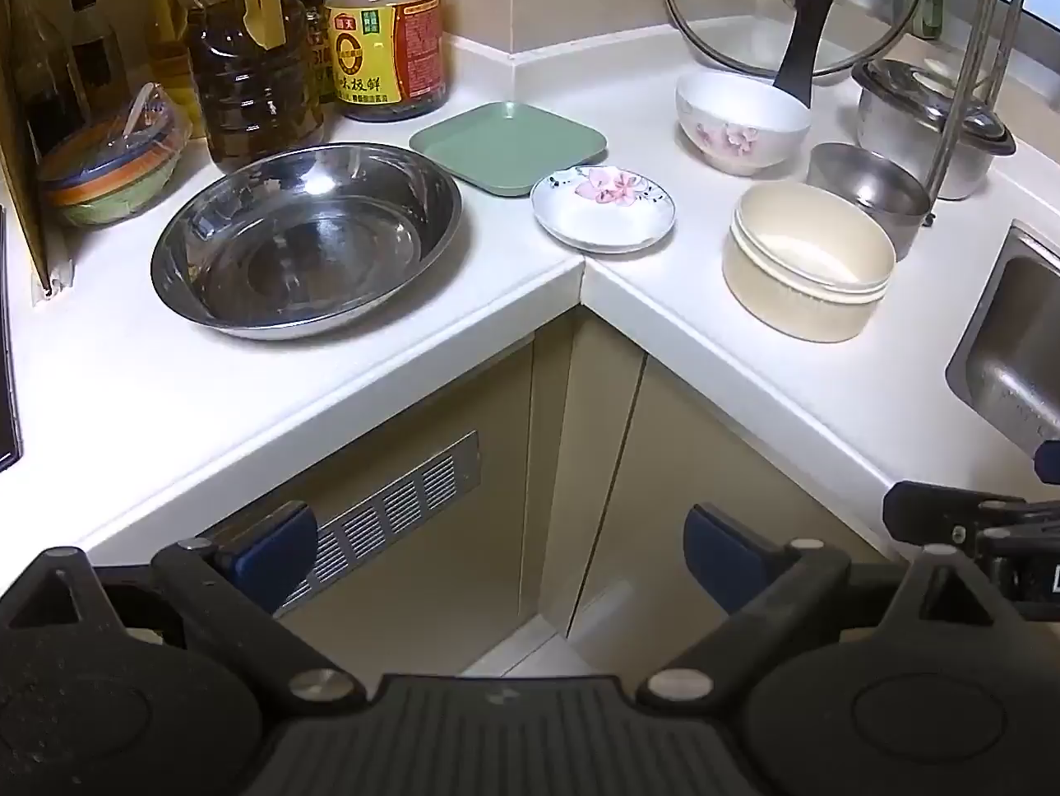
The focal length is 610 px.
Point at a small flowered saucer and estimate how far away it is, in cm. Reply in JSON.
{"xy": [603, 207], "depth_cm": 44.6}
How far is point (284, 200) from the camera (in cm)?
43.8
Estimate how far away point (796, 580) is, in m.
0.077
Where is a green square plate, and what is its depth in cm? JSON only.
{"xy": [507, 148], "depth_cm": 50.2}
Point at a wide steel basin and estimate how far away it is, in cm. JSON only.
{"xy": [307, 237], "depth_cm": 41.3}
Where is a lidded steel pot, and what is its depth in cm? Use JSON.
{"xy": [927, 122], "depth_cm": 43.9}
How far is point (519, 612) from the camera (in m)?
0.863
